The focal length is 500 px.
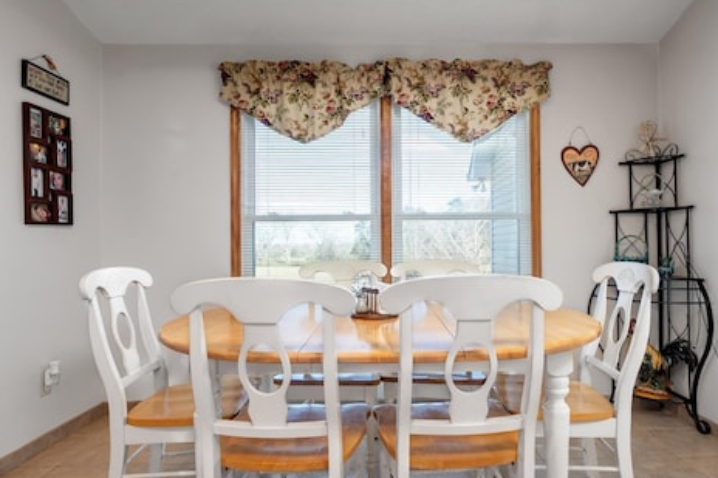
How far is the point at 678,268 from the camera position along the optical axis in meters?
2.83

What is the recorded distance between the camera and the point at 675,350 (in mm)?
2694

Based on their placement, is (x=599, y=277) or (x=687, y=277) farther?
(x=687, y=277)

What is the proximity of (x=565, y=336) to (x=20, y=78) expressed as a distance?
8.86 feet

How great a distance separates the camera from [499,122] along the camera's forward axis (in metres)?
3.06

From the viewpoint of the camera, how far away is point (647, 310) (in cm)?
164

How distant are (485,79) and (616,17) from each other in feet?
2.68

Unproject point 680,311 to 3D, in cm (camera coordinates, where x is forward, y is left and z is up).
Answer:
(281, -189, -43)

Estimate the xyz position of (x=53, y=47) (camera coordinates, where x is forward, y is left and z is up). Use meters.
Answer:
(2.76, 1.62, 1.02)

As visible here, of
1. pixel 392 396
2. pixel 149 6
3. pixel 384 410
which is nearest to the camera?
pixel 384 410

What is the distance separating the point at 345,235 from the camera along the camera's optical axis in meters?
3.20

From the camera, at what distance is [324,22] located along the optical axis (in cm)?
295

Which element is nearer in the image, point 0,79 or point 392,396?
point 392,396

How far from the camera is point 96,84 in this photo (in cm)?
317

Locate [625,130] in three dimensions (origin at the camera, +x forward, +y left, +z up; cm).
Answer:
(306, -169, 68)

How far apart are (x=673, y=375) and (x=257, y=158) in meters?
2.88

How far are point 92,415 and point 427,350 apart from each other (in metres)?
2.48

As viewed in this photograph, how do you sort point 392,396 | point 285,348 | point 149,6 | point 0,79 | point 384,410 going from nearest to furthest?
1. point 285,348
2. point 384,410
3. point 392,396
4. point 0,79
5. point 149,6

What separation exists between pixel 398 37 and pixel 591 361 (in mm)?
2154

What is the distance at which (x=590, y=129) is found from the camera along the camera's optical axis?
308 centimetres

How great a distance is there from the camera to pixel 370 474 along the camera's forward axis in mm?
2123

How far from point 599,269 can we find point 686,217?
1.10 m
